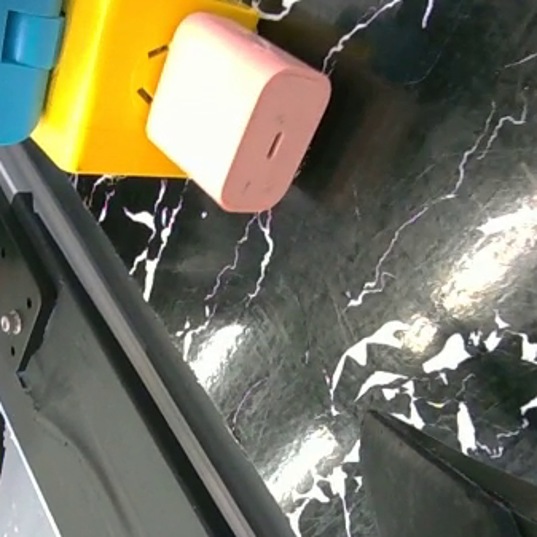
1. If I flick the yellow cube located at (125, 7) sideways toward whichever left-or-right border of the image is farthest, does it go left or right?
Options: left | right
right
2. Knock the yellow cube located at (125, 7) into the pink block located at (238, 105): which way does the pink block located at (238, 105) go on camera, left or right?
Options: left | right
right
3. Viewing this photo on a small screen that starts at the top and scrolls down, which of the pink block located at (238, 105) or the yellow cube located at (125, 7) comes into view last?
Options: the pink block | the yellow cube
the pink block
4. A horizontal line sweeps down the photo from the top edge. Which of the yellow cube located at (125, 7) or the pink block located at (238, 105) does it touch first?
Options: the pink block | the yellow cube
the yellow cube
